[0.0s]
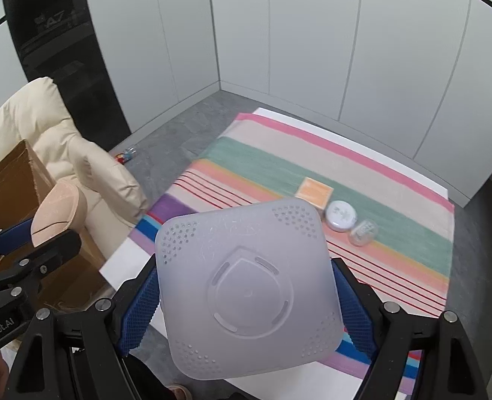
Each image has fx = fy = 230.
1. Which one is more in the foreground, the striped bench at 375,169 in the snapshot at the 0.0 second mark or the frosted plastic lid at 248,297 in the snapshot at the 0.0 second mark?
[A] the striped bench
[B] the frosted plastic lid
[B]
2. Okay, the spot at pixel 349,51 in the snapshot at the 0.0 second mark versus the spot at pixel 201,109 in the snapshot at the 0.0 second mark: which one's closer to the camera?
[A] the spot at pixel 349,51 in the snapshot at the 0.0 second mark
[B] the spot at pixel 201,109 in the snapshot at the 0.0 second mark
[A]
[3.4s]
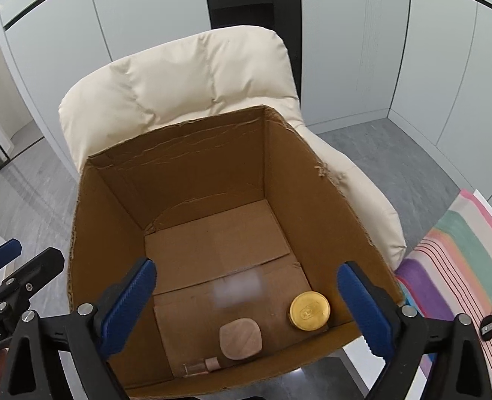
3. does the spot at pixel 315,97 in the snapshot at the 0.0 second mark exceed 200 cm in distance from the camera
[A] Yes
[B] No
[B]
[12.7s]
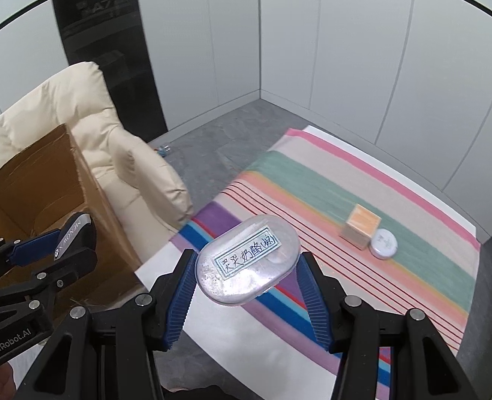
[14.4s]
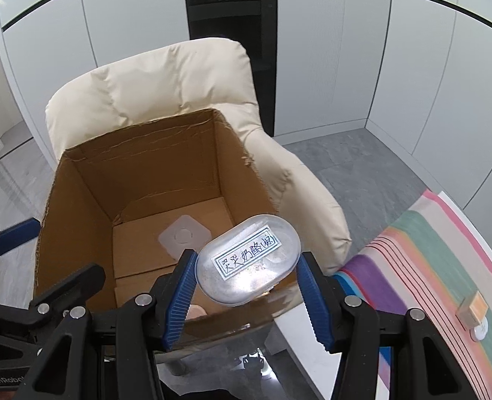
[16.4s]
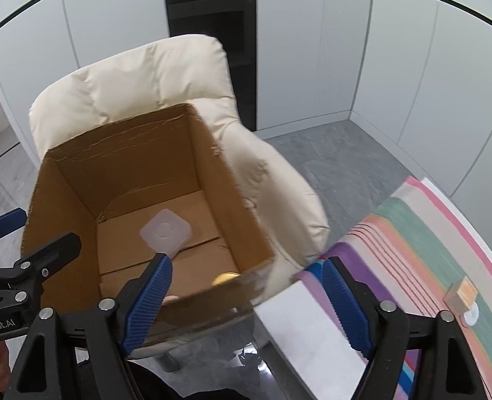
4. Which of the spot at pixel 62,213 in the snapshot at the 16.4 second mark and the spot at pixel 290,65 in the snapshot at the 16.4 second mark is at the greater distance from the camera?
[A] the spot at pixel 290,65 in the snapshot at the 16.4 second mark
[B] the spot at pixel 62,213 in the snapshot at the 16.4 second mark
[A]
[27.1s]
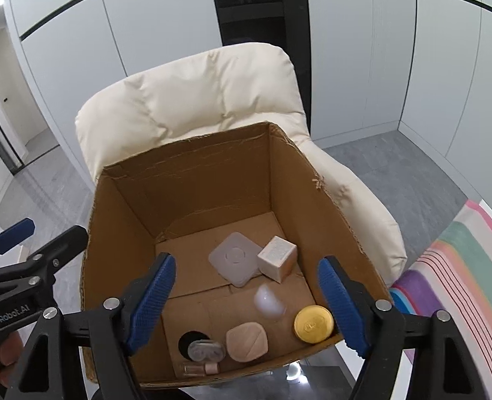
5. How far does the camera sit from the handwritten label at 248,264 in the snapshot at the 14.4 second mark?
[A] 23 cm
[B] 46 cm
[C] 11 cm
[C]
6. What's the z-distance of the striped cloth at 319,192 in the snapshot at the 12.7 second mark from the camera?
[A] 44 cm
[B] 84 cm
[A]
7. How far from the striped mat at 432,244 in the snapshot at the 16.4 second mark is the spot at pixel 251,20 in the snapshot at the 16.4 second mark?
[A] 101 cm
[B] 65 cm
[A]
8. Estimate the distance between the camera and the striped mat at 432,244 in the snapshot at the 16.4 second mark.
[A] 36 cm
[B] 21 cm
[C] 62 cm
[A]
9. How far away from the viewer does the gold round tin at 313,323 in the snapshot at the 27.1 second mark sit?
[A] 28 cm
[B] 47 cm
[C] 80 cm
[A]
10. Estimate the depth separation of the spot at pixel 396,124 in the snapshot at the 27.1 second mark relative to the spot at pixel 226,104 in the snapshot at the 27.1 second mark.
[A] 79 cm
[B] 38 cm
[A]
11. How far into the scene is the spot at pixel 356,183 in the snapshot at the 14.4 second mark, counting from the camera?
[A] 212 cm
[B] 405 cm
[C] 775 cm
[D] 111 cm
[D]
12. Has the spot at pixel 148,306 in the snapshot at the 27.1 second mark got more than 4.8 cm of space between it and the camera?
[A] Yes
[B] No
[A]
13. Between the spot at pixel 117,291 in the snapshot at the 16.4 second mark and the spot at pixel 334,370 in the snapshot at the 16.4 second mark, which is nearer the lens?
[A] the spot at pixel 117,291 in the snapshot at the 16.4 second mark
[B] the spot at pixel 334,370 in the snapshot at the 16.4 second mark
[B]
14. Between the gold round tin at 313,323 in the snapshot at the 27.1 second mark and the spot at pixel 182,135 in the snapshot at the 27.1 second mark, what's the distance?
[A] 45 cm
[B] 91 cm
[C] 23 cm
[A]
